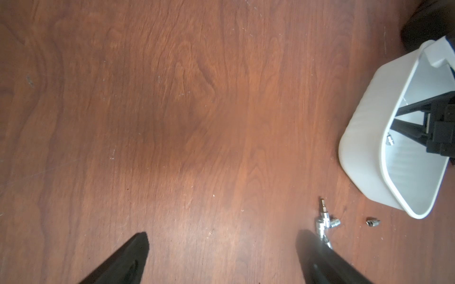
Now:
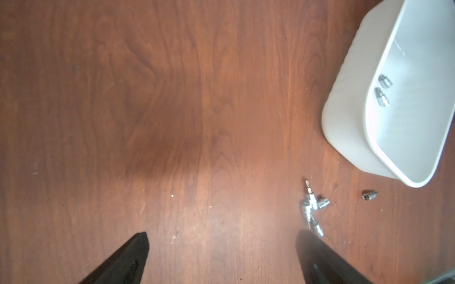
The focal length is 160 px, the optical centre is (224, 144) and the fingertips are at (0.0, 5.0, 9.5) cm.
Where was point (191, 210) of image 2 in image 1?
[226, 211]
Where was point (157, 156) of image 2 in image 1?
[207, 159]
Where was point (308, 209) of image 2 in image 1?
[322, 226]
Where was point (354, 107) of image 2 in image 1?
[372, 142]
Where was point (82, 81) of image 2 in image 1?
[160, 88]
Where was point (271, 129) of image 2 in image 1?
[297, 150]
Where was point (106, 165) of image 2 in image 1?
[166, 160]
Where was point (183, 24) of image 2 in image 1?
[241, 55]
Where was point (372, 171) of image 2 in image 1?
[378, 199]
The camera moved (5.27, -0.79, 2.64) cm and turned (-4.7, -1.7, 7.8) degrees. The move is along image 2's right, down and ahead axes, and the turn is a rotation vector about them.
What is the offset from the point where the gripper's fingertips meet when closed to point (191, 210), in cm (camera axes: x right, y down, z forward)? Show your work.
Same point in image 1: (226, 211)
Lens distortion: small
Without the rotation = (226, 211) rotated by (4.7, 1.7, -7.8) degrees = (239, 195)
Parallax in x = 239 - 191 = 48 px
Pixels from centre = 239 - 224 = 15 px
Depth = (focal length * move right - pixels from centre * move ahead) / parallax = (160 * 5.27 - 15 * 2.64) / 48 = (843.2 - 39.6) / 48 = 803.6 / 48 = 16.7 cm
Right of the camera ~ -3.5 cm
Down from the camera ~ 6.4 cm
From the fingertips = (right, down, depth) - fingertips = (-3.5, 6.4, 16.7) - (0.0, 5.0, 9.5) = (-3.5, 1.4, 7.2) cm
Would the fingertips close on that exact spot? no
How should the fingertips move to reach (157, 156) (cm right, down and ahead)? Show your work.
Same point in image 1: (207, 159)
Lens distortion: small
Without the rotation = (207, 159) rotated by (4.7, 1.7, -7.8) degrees = (213, 148)
Parallax in x = 213 - 157 = 56 px
Pixels from centre = 213 - 224 = -11 px
Depth = (focal length * move right - pixels from centre * move ahead) / parallax = (160 * 5.27 - (-11) * 2.64) / 56 = (843.2 - (-29.04)) / 56 = 872.24 / 56 = 15.6 cm
Right of the camera = (x - centre x) * depth / focal length = (157 - 224) * 15.6 / 160 = -6.5 cm
Down from the camera = (y - centre y) * depth / focal length = (156 - 144) * 15.6 / 160 = 1.2 cm
From the fingertips = (right, down, depth) - fingertips = (-6.5, 1.2, 15.6) - (0.0, 5.0, 9.5) = (-6.5, -3.8, 6.1) cm
Would the fingertips close on that exact spot? no
